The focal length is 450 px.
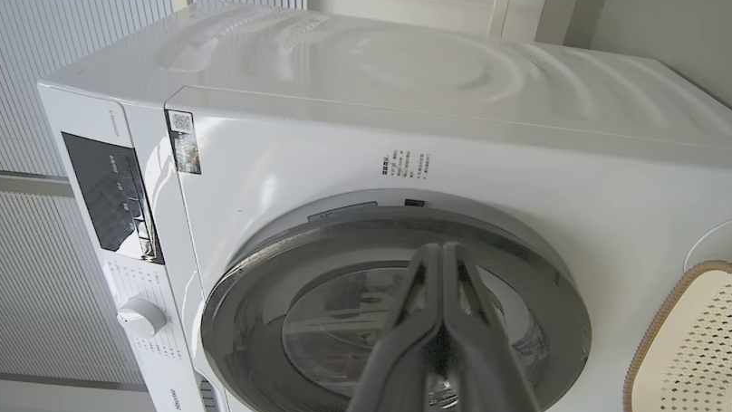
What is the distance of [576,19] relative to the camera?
42.84 inches

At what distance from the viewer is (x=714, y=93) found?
2.081ft

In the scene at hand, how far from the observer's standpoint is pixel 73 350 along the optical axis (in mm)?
2258

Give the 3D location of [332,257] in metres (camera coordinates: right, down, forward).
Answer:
(-0.037, 0.056, 0.491)

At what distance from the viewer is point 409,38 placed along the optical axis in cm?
76.2

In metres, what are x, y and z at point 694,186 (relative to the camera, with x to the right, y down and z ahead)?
(0.351, -0.022, 0.433)

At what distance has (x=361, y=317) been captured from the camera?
24.21 inches

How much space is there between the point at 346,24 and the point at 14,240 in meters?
1.833

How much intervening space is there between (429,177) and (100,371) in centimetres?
246.9

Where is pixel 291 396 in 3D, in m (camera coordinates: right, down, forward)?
(-0.107, 0.273, 0.647)

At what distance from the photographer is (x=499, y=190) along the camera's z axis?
18.03 inches

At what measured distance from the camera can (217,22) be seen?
724mm

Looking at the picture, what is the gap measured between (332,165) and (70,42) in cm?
146.4

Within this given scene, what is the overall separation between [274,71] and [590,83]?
449 millimetres

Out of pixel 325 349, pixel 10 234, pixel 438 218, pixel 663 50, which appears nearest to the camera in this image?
pixel 438 218

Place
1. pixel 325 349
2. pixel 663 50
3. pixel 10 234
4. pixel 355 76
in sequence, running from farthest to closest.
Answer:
pixel 10 234 → pixel 663 50 → pixel 325 349 → pixel 355 76

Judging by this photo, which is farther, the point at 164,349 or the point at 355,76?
the point at 164,349

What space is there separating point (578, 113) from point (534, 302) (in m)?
0.236

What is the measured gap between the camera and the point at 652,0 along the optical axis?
0.840m

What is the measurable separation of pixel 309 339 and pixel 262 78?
349 mm

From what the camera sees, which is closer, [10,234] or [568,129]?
[568,129]

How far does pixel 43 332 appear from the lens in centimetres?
221.0

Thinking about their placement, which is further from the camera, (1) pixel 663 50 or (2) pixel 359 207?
(1) pixel 663 50
